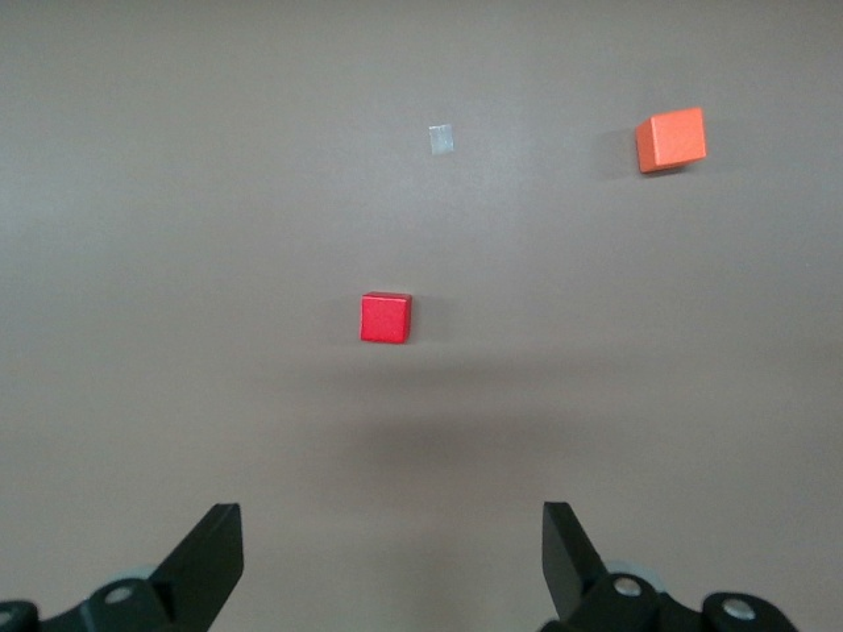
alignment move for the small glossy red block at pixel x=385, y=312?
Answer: 33 mm to the left, 38 mm up
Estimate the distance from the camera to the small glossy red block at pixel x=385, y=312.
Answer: 542 mm
